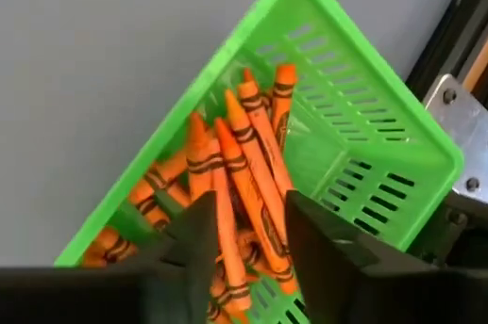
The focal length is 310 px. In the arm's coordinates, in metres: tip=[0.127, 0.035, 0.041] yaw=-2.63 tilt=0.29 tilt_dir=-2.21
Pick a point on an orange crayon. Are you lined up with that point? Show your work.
Orange crayon: at (237, 164)
Going straight down, the gripper lands at: (234, 182)
Error right in the image ≈ 0.002 m
Error up in the image ≈ 0.008 m
Image right, in the arm's axes = (cos(yaw), sin(yaw)) = (cos(-2.63), sin(-2.63)) = (-0.872, -0.490)
Image up, in the arm's axes = (-sin(yaw), cos(yaw)) = (0.490, -0.872)
Move = error right * image right + error up * image up = 0.002 * (-0.872, -0.490) + 0.008 * (0.490, -0.872) = (0.002, -0.008) m
Goal = tip + move = (0.127, 0.035) + (0.002, -0.008) = (0.129, 0.027) m
Distance to move = sqrt(0.002^2 + (-0.008)^2) = 0.008 m
Lined up (within 0.02 m)? 0.008 < 0.02, so yes
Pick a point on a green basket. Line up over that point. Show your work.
Green basket: at (373, 157)
Going straight down, the gripper lands at: (234, 182)
Error right in the image ≈ 0.082 m
Error up in the image ≈ 0.002 m
Image right, in the arm's axes = (cos(yaw), sin(yaw)) = (cos(-2.63), sin(-2.63)) = (-0.872, -0.490)
Image up, in the arm's axes = (-sin(yaw), cos(yaw)) = (0.490, -0.872)
Move = error right * image right + error up * image up = 0.082 * (-0.872, -0.490) + 0.002 * (0.490, -0.872) = (-0.071, -0.042) m
Goal = tip + move = (0.127, 0.035) + (-0.071, -0.042) = (0.056, -0.007) m
Distance to move = sqrt((-0.071)^2 + (-0.042)^2) = 0.082 m
Lined up before moving (within 0.02 m)? 0.082 >= 0.02, so no
